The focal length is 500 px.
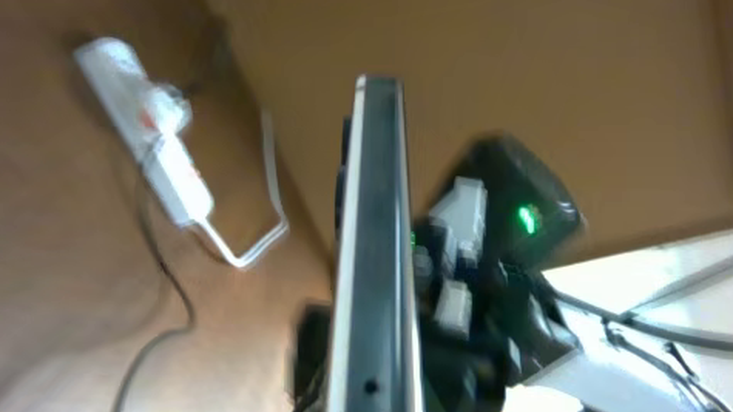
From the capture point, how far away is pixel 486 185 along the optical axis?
27.0 cm

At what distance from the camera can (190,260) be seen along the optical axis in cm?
57.7

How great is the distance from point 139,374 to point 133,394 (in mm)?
20

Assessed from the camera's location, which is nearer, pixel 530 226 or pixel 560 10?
pixel 530 226

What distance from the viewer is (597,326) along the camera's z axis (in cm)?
36.7

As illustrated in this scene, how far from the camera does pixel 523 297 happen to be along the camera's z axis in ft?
0.99

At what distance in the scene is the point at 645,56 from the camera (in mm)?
804

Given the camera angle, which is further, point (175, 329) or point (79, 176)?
point (175, 329)

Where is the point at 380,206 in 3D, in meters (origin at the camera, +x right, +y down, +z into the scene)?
(0.003, 0.000, 0.092)

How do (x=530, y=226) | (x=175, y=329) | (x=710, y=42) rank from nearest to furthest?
(x=530, y=226)
(x=175, y=329)
(x=710, y=42)

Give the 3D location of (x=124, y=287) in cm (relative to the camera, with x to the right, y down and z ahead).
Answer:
(-22.2, 7.5, 46.4)

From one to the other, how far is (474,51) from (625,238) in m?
0.46

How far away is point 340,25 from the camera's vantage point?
861mm

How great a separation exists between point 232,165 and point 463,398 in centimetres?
61.8

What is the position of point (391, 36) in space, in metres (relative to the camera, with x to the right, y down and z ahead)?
(0.043, -0.290, 0.854)

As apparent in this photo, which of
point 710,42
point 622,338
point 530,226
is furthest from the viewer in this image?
point 710,42

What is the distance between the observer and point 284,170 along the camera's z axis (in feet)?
3.15

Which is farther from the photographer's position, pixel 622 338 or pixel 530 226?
pixel 622 338

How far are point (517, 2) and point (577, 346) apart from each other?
646 millimetres

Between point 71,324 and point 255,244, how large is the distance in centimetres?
35.9

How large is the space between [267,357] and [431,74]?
53.2 cm

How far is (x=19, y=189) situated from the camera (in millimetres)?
392

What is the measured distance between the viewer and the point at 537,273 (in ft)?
1.01
